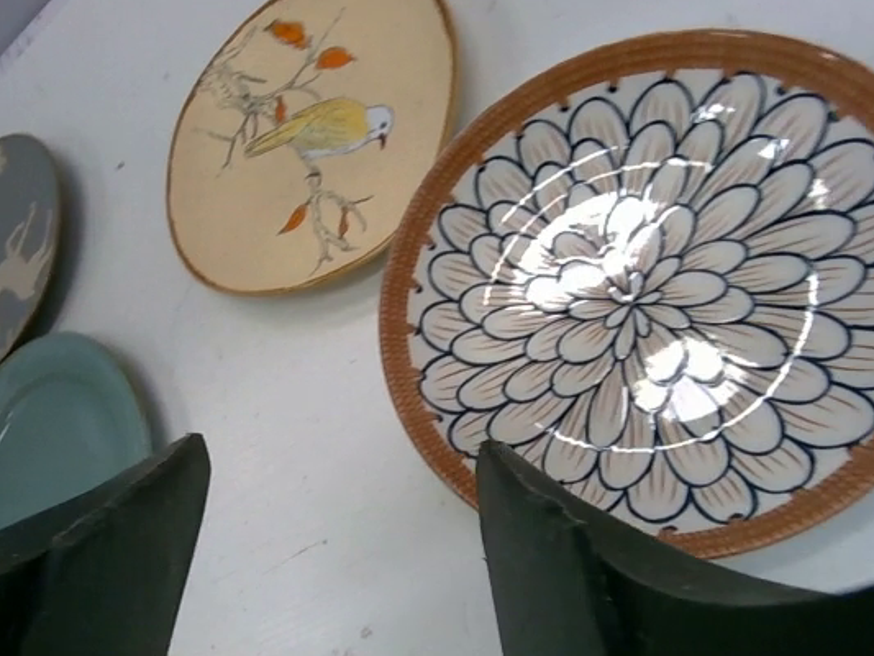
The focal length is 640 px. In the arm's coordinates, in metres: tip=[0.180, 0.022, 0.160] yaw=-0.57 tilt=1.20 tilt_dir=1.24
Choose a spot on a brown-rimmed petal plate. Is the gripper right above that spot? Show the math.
Brown-rimmed petal plate: at (646, 294)
Spot straight below the gripper: (529, 498)
Gap right in the picture ≈ 0.054 m
Gap up in the picture ≈ 0.079 m
Picture right, in the arm's axes = (cos(yaw), sin(yaw)) = (cos(-0.57), sin(-0.57)) = (0.842, -0.540)
Picture up, in the arm's axes = (-sin(yaw), cos(yaw)) = (0.540, 0.842)
Move = gap right × picture right + gap up × picture up = 0.054 × (0.842, -0.540) + 0.079 × (0.540, 0.842) = (0.088, 0.037) m
New position = tip + move = (0.180, 0.022) + (0.088, 0.037) = (0.268, 0.059) m
Distance to move = √(0.088² + 0.037²) = 0.095 m
Lined up (within 0.02 m)? 0.095 ≥ 0.02, so no
